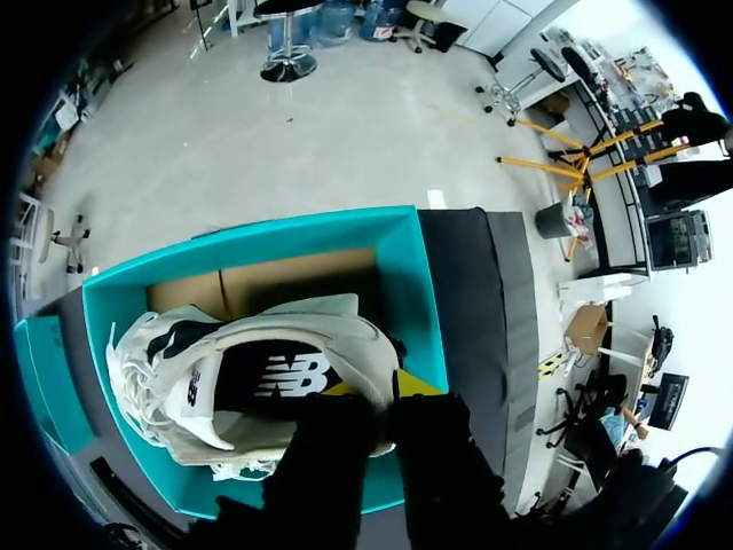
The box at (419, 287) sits 20.0 cm from the camera.
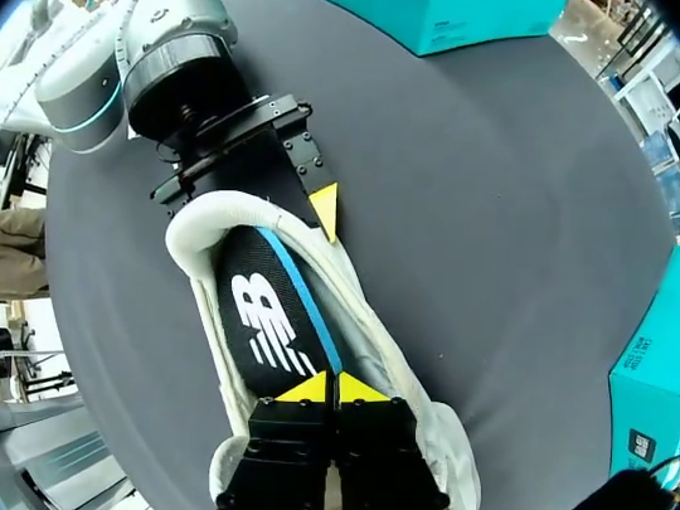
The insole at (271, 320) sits 12.5 cm from the camera.
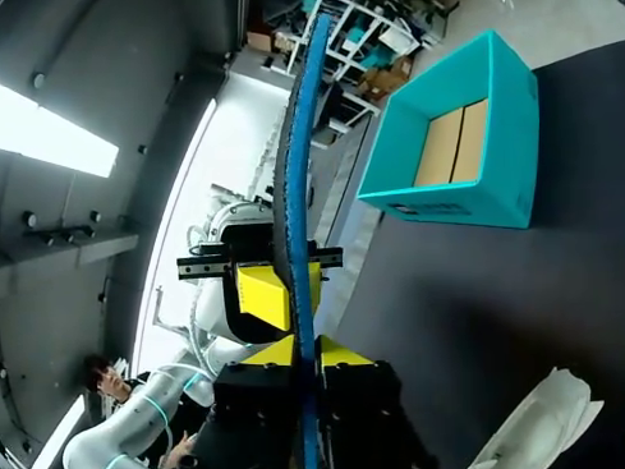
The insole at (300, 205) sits 8.7 cm from the camera.
